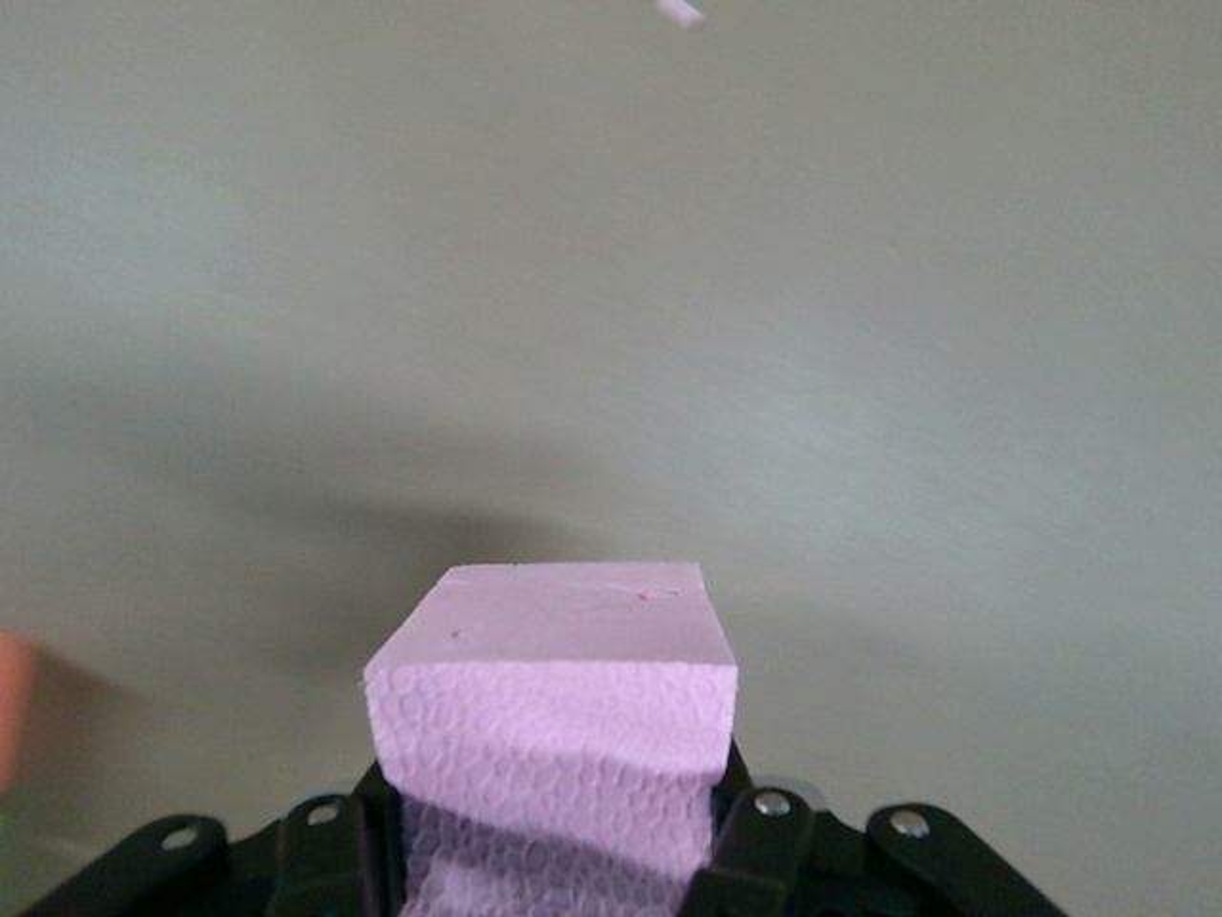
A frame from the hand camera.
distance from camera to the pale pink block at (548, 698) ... 4.6in
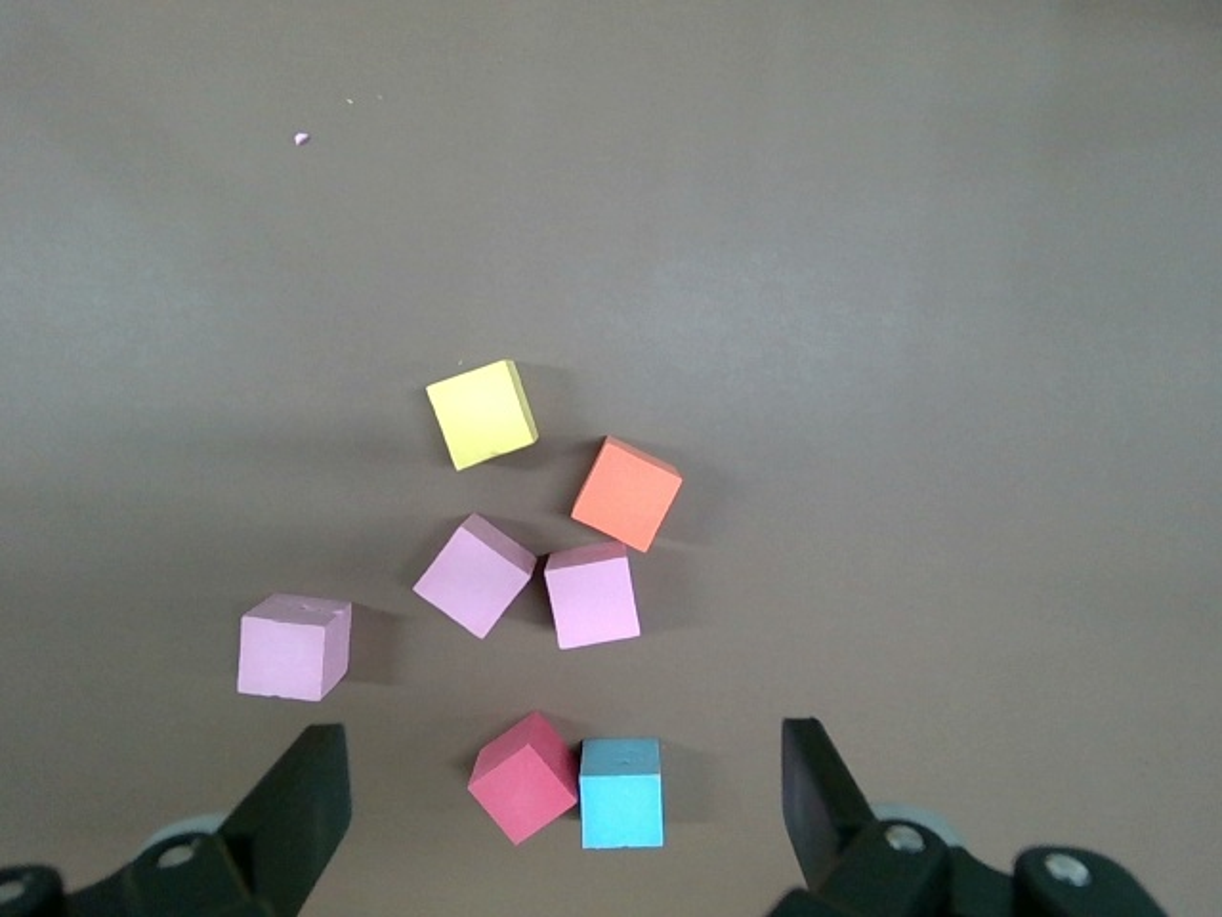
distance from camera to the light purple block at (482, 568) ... 20.8in
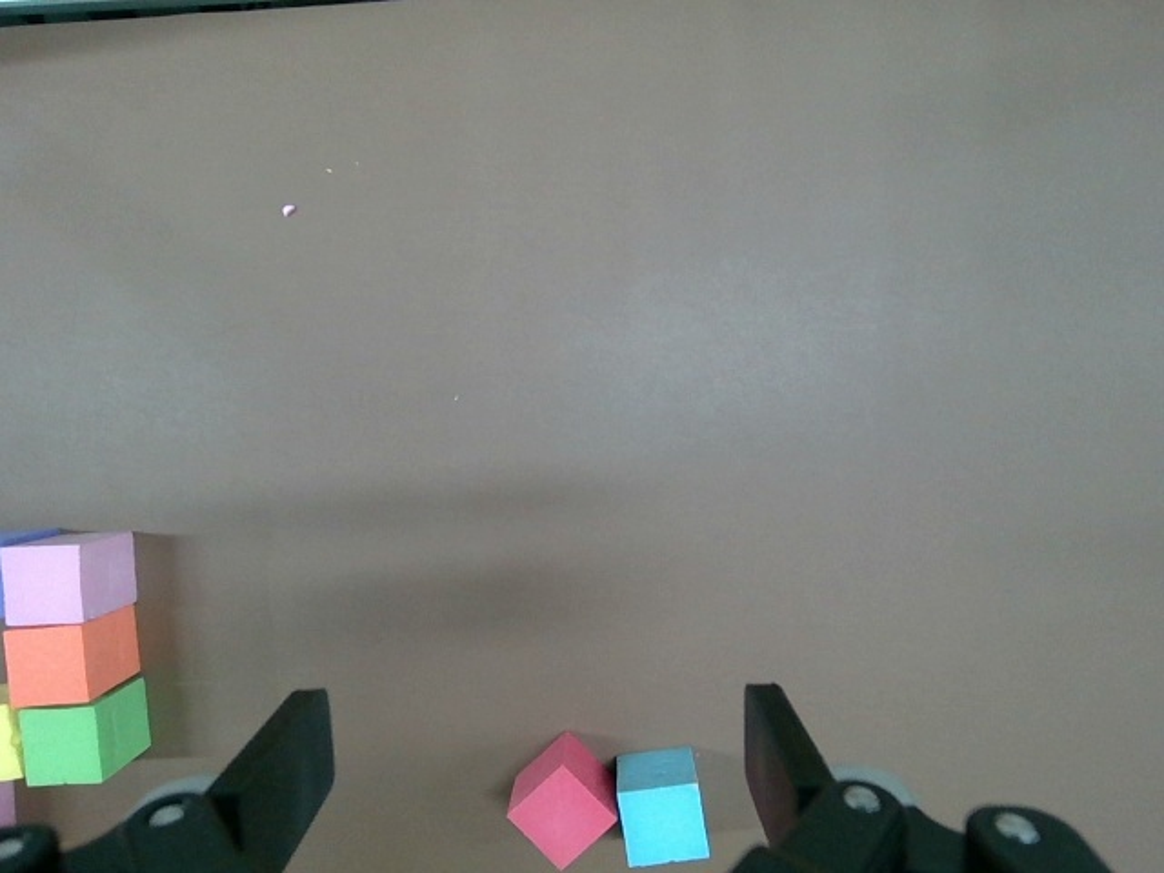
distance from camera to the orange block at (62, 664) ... 20.5in
